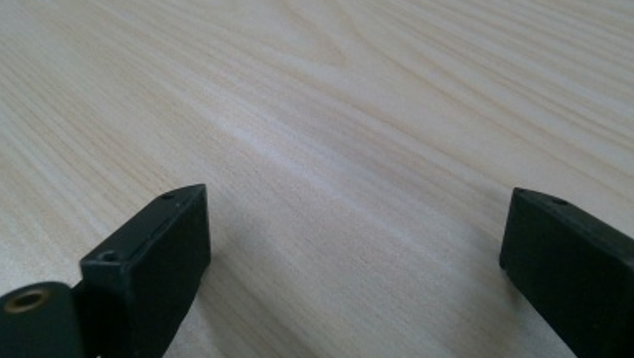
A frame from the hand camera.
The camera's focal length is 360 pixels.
depth at the surface at (112, 87): 13.6 cm
the surface at (0, 151) depth from viewpoint: 12.3 cm
camera range to the surface at (145, 353): 6.3 cm
